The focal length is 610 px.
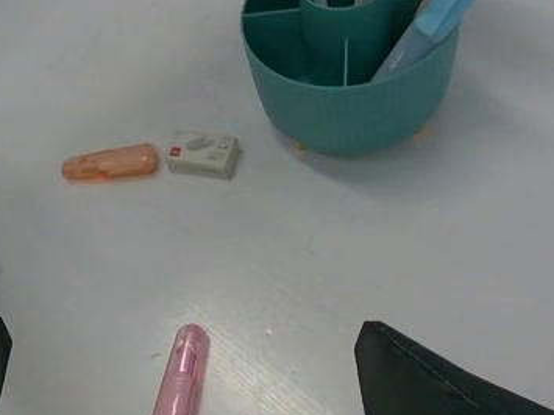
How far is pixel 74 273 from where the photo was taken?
471 millimetres

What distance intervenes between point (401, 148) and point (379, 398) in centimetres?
36.8

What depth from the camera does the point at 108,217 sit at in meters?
0.492

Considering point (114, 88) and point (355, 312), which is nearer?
point (355, 312)

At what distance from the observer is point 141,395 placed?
41.3 cm

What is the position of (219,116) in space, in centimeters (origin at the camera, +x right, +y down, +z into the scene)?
(-5.0, -7.7, 52.5)

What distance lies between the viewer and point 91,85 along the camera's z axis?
570 mm

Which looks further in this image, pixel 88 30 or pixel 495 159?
pixel 88 30

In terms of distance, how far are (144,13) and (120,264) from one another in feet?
0.895

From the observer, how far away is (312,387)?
39.9 cm

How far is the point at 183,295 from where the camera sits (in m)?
0.446

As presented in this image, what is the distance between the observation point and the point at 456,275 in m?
0.425

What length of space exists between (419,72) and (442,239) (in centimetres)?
11.5

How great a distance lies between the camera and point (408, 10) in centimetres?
42.6

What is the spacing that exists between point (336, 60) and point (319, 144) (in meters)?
0.060

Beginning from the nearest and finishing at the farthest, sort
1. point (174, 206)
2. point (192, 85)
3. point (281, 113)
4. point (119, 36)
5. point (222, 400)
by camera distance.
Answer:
point (222, 400) → point (281, 113) → point (174, 206) → point (192, 85) → point (119, 36)

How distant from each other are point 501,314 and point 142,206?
0.275 m

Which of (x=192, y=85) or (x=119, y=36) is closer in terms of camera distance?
(x=192, y=85)

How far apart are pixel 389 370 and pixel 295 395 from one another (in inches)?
11.35

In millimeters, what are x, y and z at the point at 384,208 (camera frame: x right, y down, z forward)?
(77, 1, 458)

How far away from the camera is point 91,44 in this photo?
0.597m

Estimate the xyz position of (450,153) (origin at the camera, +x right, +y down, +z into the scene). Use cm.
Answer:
(12.6, -3.9, 47.3)

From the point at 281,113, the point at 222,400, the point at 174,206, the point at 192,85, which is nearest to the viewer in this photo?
the point at 222,400
